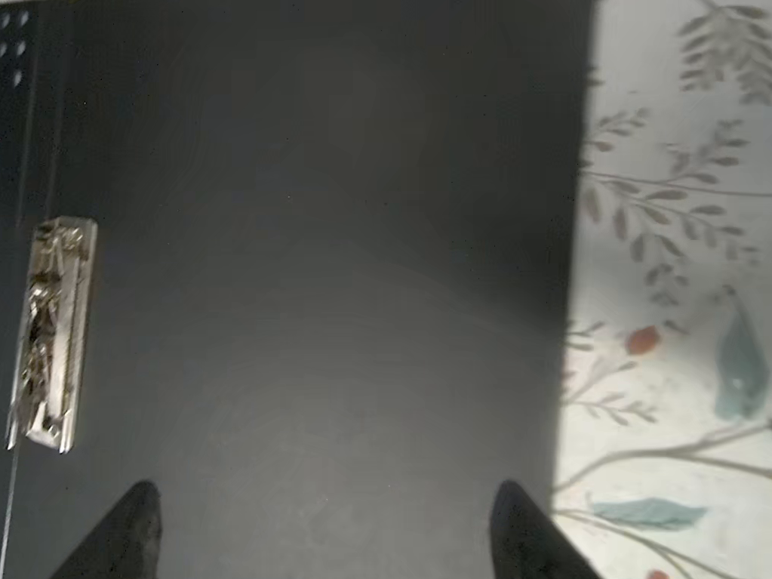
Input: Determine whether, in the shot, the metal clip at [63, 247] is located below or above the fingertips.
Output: Above.
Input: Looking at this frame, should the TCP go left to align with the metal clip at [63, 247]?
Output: yes
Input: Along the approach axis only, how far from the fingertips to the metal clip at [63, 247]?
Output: Approximately 6 inches.
